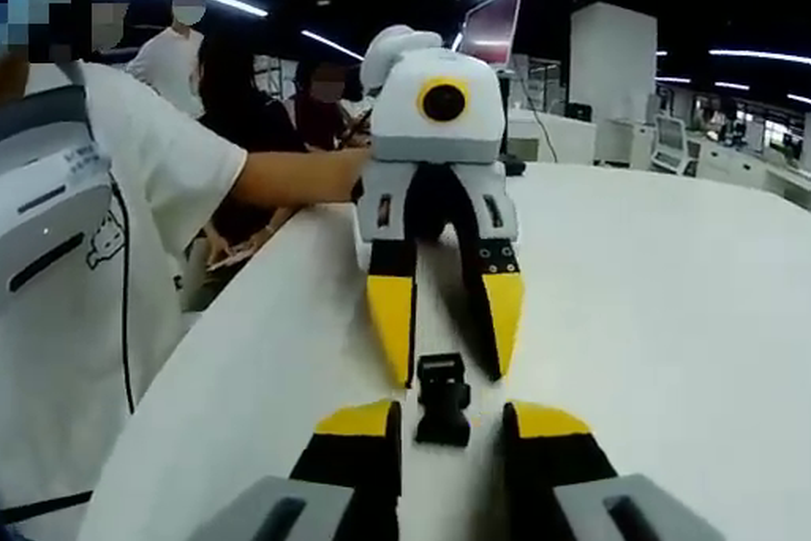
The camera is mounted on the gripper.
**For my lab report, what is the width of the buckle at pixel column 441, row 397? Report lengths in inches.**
0.9

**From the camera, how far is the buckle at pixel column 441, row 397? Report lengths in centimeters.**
13.3

